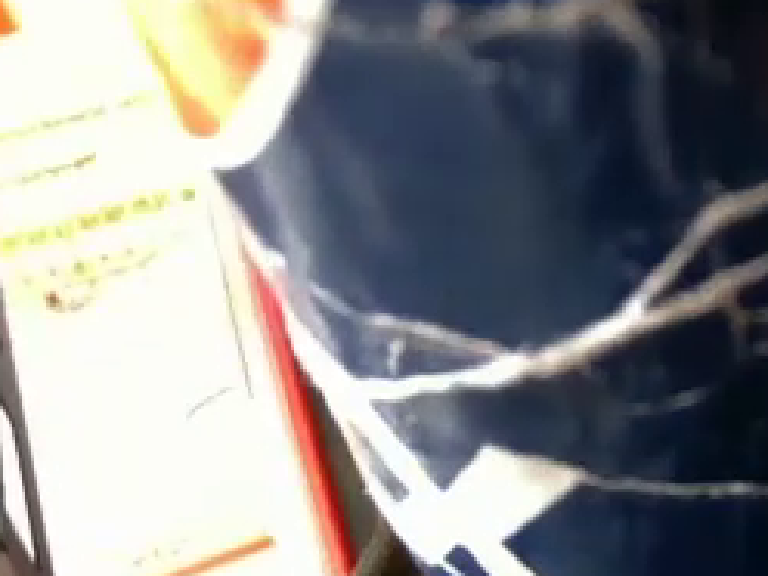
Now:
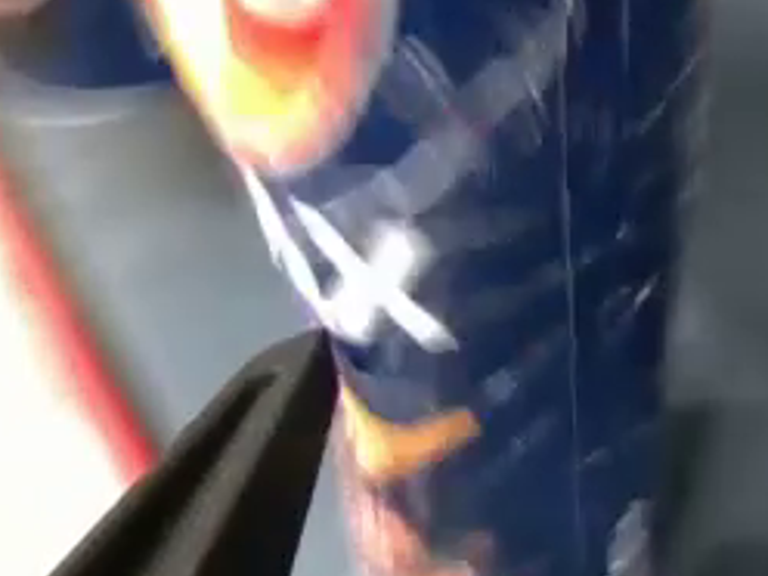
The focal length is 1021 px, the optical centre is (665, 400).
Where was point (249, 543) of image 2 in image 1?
on the gripper
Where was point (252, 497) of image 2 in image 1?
on the gripper
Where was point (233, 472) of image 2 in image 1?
on the gripper
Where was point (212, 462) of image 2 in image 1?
on the gripper
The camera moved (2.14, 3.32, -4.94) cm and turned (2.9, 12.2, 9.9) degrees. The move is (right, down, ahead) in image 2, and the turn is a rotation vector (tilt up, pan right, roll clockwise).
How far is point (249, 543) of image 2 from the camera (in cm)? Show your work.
Same point in image 1: it moves with the camera, so can't triangulate
Depth ≈ 9.5 cm
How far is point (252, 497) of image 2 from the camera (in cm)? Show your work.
Same point in image 1: it moves with the camera, so can't triangulate
Depth ≈ 9.6 cm
